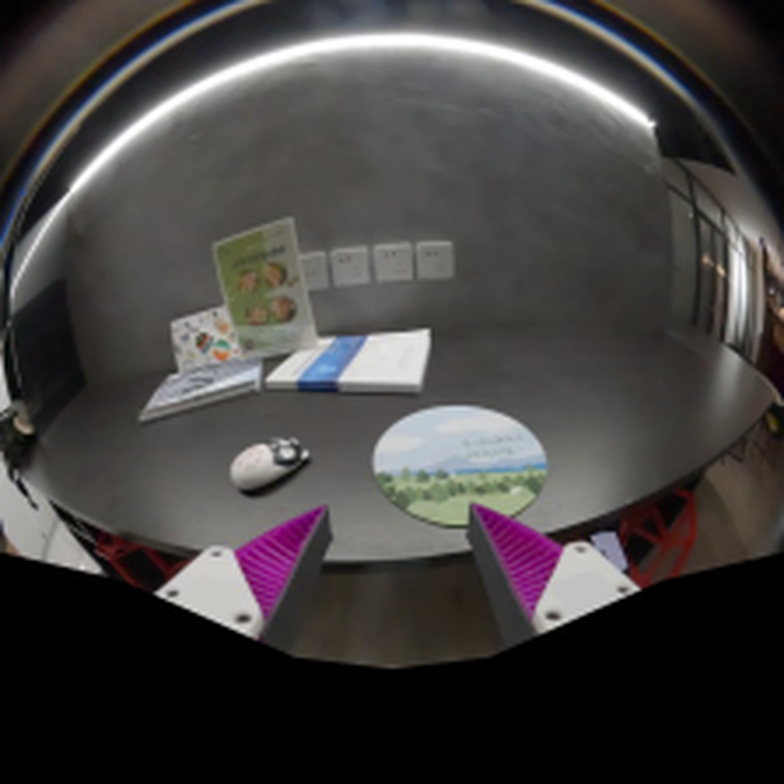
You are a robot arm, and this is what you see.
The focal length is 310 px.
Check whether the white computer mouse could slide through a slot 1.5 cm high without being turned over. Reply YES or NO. NO
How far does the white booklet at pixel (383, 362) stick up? 3.5 cm
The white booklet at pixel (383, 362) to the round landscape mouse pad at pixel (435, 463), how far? 27.9 cm
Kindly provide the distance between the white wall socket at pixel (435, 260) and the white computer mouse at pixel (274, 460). 58.8 cm
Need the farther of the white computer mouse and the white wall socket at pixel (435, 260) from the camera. the white wall socket
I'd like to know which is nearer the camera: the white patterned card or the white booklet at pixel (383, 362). the white booklet
